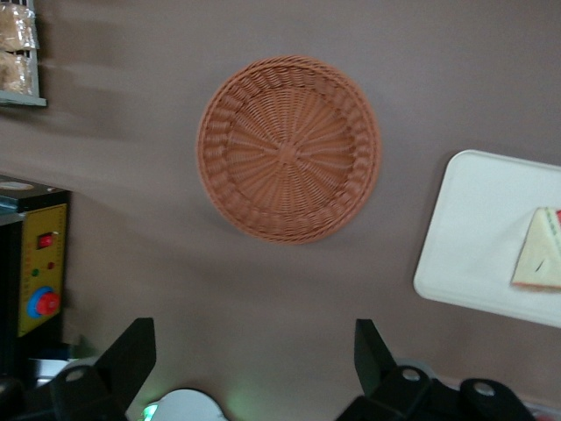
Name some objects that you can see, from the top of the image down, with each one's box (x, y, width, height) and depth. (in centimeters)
1. gray metal rack: [0, 0, 46, 107], 57.3 cm
2. brown wicker basket: [197, 56, 184, 187], 58.0 cm
3. white tray: [414, 150, 147, 177], 56.7 cm
4. black yellow control box: [0, 175, 69, 202], 56.5 cm

